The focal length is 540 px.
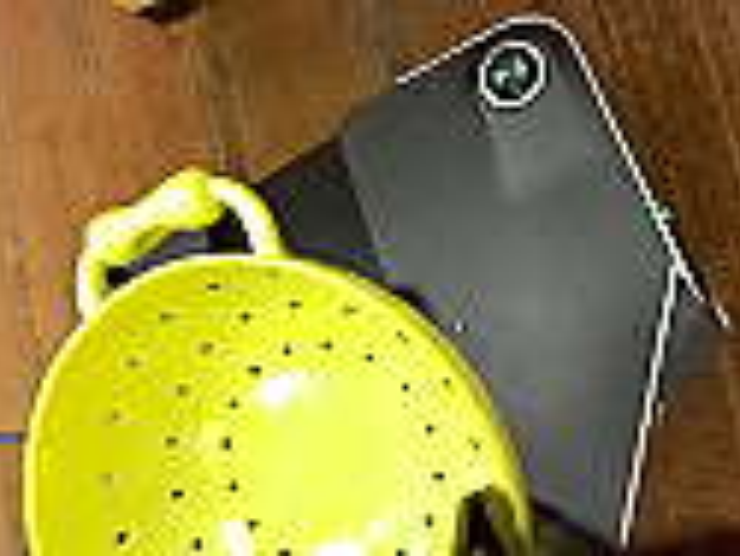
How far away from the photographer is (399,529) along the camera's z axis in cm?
15.4

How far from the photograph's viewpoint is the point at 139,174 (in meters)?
1.020

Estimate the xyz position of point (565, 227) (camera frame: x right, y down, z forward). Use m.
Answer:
(0.151, -0.039, 0.401)

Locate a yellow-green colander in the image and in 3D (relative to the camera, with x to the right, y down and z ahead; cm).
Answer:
(263, 428), at (-3.2, 4.5, 16.4)

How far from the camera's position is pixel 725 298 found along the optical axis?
59.5 cm

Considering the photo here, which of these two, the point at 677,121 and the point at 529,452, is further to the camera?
the point at 677,121

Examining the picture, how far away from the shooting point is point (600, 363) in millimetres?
384

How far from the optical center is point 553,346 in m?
0.401

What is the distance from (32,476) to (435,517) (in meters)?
0.108

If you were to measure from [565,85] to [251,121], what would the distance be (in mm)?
613

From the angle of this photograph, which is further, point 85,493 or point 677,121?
point 677,121

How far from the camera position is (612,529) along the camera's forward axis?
1.234 ft

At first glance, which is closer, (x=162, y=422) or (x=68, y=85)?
(x=162, y=422)

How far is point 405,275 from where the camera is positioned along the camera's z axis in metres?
0.459

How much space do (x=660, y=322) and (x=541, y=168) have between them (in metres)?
0.146

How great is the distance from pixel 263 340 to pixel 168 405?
0.105ft

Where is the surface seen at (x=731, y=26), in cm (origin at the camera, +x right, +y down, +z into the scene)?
(41.2, -28.9, 57.5)

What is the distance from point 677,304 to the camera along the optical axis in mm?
365
